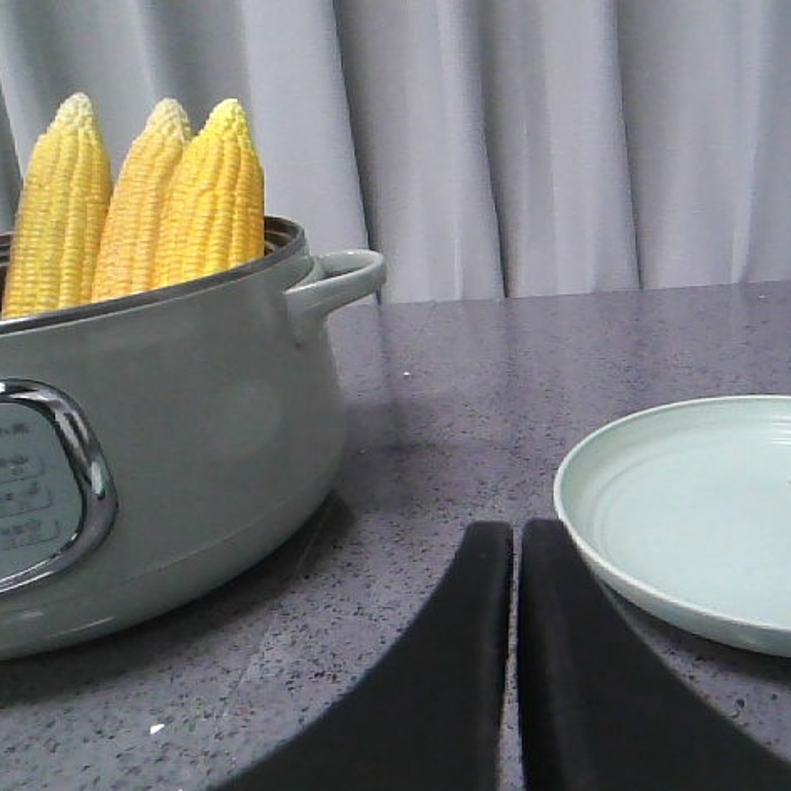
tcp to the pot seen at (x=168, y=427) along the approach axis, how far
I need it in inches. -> approx. 6.8 in
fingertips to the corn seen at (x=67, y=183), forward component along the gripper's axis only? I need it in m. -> approx. 0.338 m
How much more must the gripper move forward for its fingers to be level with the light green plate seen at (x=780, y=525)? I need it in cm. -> approx. 21.3 cm
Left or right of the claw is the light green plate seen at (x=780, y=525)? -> right
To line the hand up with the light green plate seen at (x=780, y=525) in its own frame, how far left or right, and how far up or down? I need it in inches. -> 4.6 in right / 4.7 in down
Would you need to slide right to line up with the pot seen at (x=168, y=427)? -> no
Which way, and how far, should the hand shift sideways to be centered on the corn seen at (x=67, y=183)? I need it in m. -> 0.228 m left
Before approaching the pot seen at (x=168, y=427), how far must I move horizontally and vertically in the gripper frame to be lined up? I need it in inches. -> 4.9 in left / 2.1 in down
